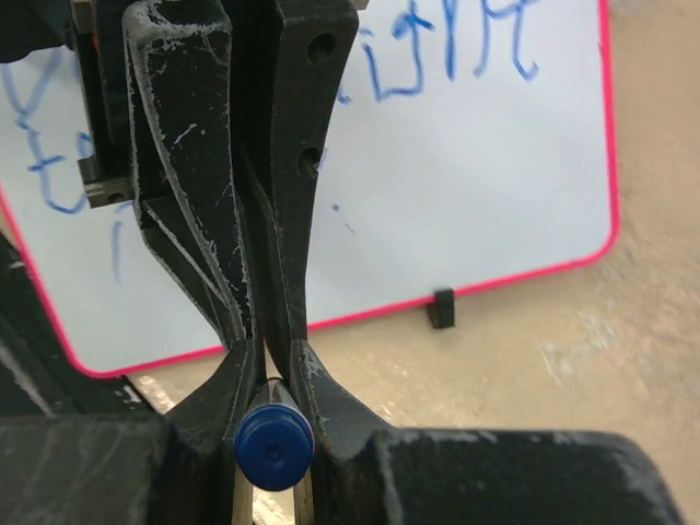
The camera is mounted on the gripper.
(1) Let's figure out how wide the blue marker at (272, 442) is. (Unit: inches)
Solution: 0.5 inches
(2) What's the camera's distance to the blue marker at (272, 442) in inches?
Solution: 2.7 inches
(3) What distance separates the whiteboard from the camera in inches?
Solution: 12.6 inches
